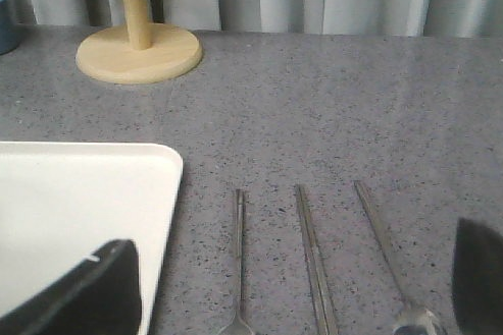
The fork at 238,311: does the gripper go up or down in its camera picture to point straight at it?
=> down
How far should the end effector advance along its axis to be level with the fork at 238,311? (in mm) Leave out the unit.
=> 172
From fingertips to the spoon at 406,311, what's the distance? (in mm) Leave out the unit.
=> 255
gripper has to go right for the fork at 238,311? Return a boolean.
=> False
